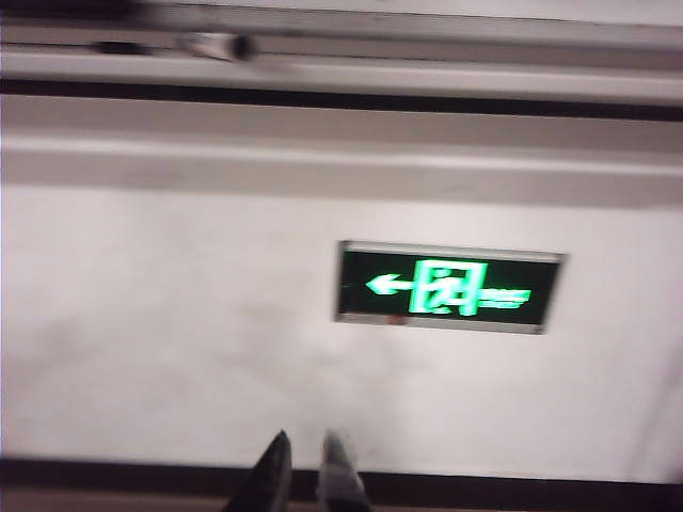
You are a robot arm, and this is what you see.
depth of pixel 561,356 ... 0.916 m
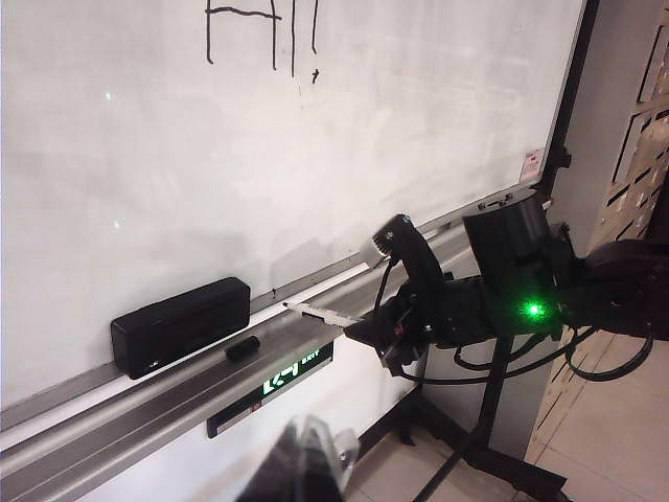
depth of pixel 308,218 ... 0.534 m
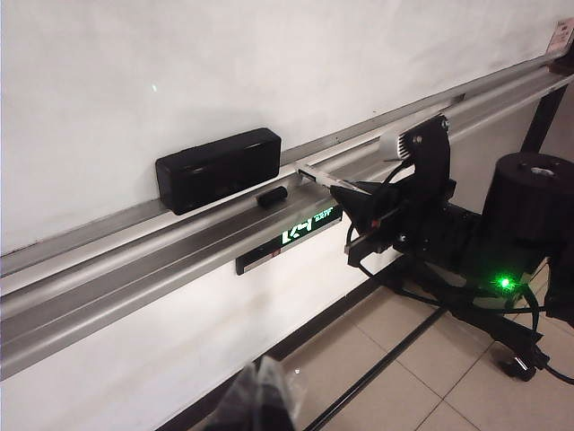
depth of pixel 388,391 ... 1.379 m
